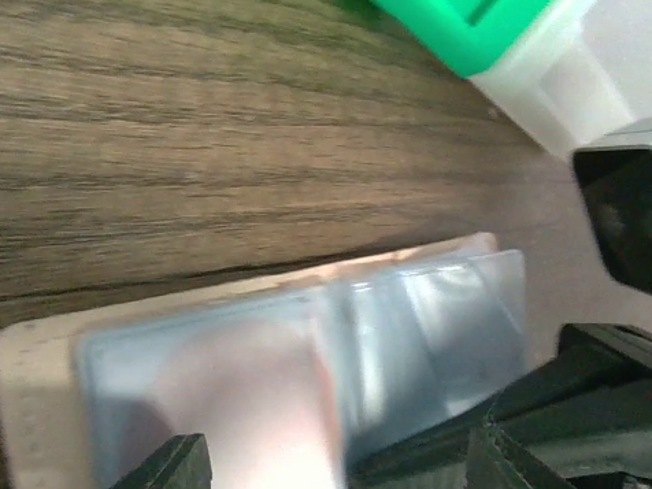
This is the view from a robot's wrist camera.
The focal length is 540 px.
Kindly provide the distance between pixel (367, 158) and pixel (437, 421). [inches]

3.1

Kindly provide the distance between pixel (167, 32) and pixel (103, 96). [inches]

0.9

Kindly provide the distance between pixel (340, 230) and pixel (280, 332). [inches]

1.5

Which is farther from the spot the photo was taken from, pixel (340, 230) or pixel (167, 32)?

pixel (340, 230)

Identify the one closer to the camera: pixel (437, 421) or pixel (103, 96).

pixel (103, 96)

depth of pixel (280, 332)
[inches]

4.8

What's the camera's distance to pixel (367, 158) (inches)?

6.3

